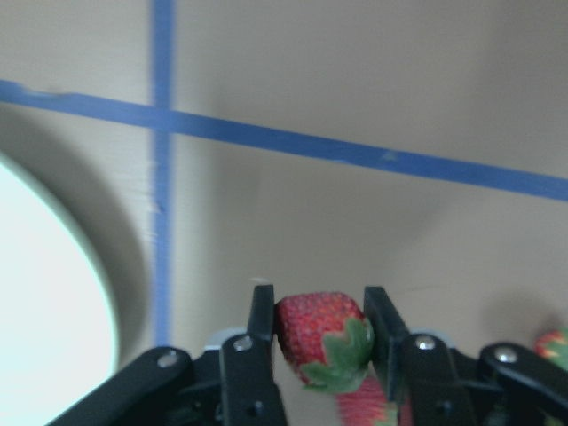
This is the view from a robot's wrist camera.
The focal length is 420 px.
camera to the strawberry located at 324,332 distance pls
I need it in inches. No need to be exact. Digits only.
5
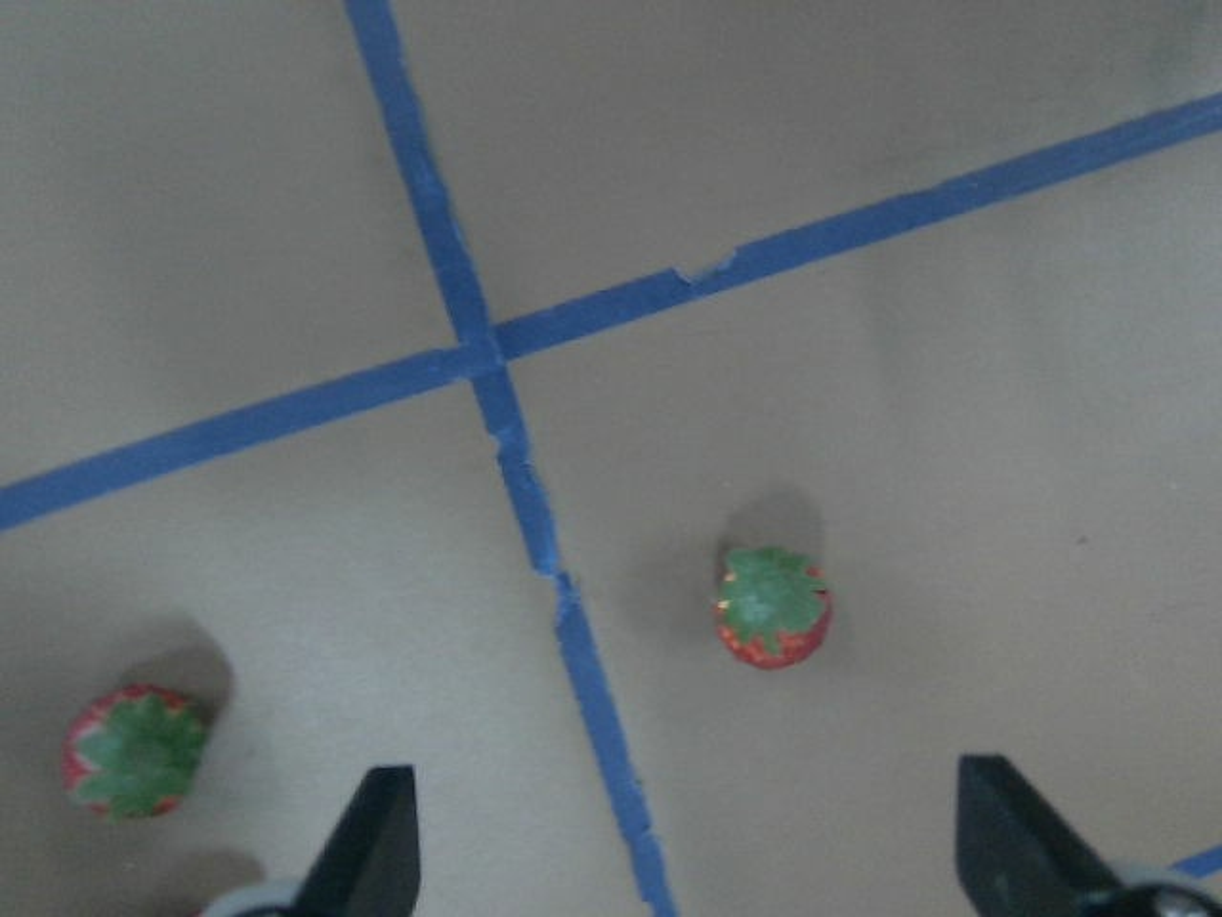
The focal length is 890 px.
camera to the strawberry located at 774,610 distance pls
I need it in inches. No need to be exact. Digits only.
9
